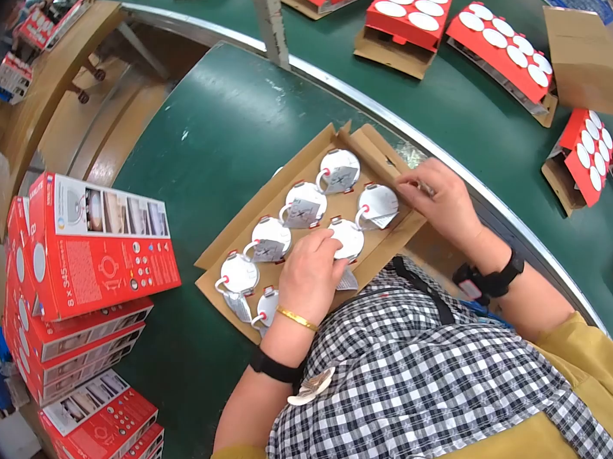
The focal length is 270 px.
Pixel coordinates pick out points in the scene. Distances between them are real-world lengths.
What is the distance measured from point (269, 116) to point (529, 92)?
652mm

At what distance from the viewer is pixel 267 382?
26.5 centimetres

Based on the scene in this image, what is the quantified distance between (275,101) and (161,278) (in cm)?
41.4

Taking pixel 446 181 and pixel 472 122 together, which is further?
pixel 472 122

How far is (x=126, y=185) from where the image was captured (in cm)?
52.7

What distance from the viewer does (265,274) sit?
42.3cm

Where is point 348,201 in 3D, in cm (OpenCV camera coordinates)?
(6.5, -4.5, 41.5)

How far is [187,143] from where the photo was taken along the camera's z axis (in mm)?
522

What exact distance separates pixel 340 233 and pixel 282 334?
0.574 ft

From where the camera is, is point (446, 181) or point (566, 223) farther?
point (566, 223)

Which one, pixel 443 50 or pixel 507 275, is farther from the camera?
pixel 443 50

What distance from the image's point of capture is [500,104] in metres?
0.52

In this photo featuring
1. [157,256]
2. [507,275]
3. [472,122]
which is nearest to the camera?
[507,275]

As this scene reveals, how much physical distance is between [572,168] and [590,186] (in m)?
0.09

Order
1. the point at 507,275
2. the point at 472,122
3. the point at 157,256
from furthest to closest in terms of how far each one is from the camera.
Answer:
the point at 472,122 > the point at 157,256 > the point at 507,275

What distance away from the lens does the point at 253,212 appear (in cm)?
40.4

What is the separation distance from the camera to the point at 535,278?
0.764ft

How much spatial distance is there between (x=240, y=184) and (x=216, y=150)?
94 millimetres

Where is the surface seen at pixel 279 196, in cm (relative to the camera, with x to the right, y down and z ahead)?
(-4.4, -5.2, 41.9)

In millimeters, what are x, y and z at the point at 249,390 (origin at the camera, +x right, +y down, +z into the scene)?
(-73, 184, 263)

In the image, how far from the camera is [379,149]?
1.583 feet

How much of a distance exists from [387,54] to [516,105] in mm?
396

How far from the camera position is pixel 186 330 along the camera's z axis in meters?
0.55
